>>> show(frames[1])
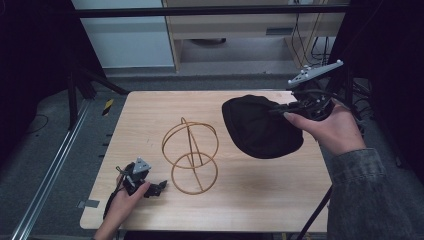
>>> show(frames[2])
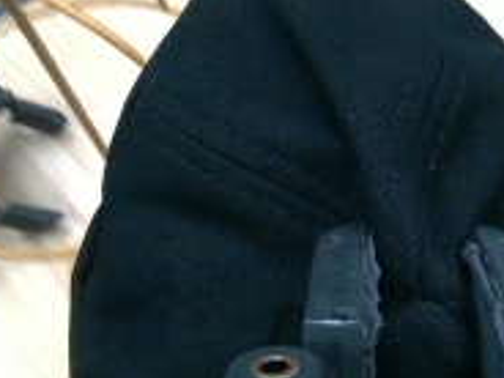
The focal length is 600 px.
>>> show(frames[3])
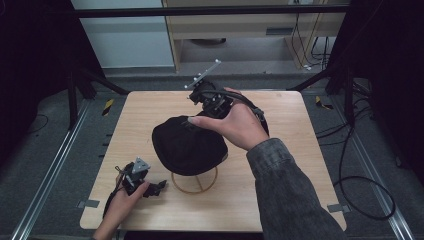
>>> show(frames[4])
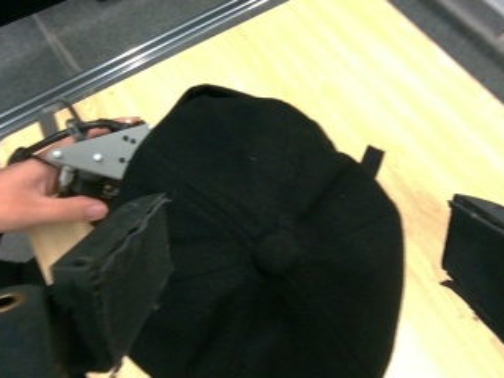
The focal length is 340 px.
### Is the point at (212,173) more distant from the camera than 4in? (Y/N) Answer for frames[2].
Y

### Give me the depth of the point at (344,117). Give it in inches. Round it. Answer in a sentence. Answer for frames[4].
Relative to the camera, the point at (344,117) sits at a depth of 18in.

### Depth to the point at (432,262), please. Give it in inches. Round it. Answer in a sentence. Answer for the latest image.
The estimated depth of the point at (432,262) from the camera is 15in.

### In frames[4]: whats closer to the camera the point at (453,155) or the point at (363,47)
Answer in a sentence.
In the depth comparison of the point at (453,155) and the point at (363,47), the closer one is the point at (453,155).

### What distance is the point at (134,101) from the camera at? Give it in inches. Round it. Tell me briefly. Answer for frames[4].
The point at (134,101) is at a depth of 19in.

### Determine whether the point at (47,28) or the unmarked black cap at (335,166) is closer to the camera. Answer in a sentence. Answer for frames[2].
Between the point at (47,28) and the unmarked black cap at (335,166), the lens is nearest to the unmarked black cap at (335,166).

